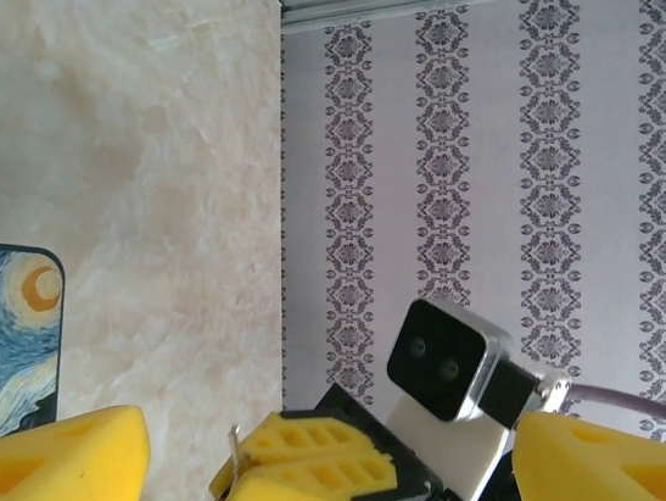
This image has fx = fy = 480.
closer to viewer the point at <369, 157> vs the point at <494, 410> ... The point at <494, 410>.
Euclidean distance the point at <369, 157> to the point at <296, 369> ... 32.9cm.
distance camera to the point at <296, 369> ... 71.5cm.
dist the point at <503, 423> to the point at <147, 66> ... 36.7cm.
